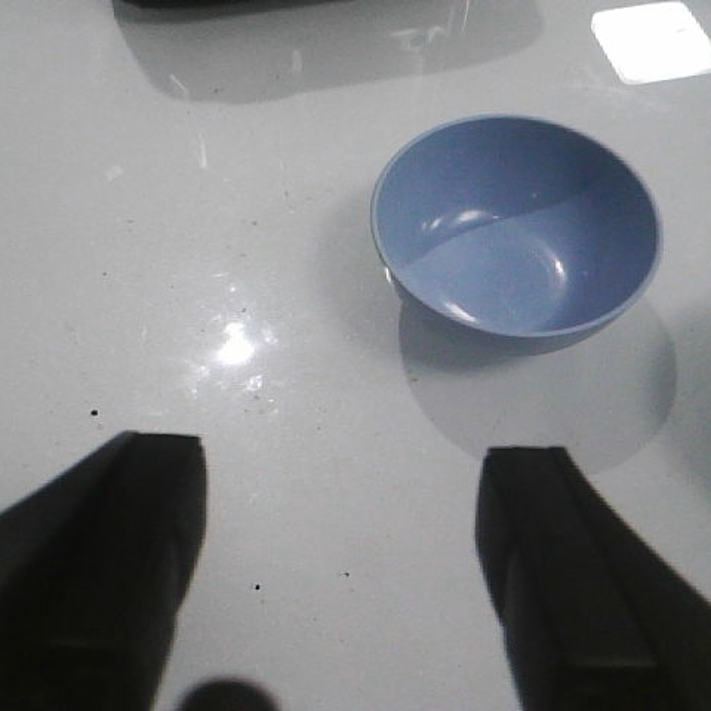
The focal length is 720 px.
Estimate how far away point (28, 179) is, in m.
0.432
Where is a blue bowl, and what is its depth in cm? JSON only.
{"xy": [514, 225], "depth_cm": 39.7}
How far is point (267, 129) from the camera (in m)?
0.450
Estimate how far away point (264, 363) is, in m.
0.363
